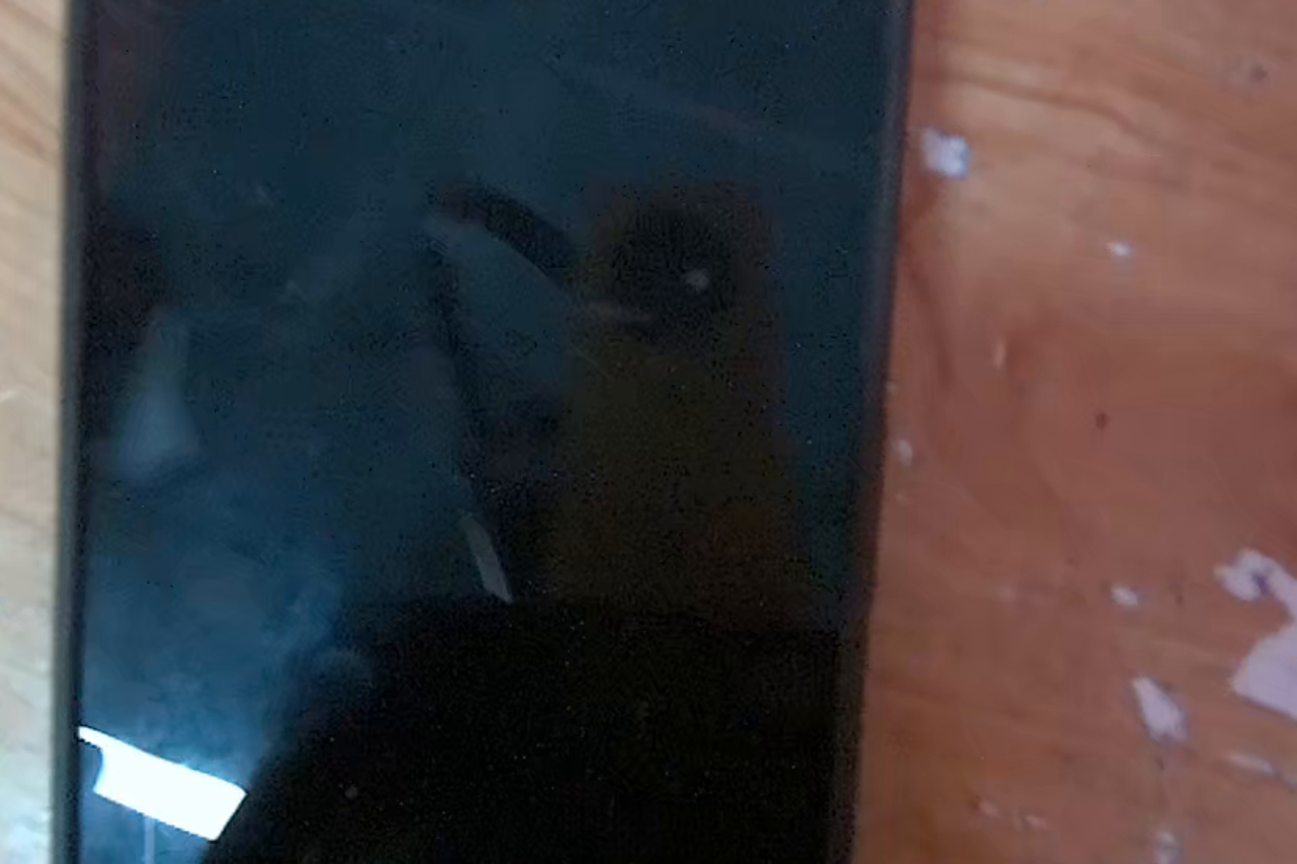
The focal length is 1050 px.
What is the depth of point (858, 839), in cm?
10.6
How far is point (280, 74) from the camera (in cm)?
9.9
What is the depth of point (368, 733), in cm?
10.3
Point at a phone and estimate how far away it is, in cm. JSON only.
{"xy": [488, 57], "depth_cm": 9.8}
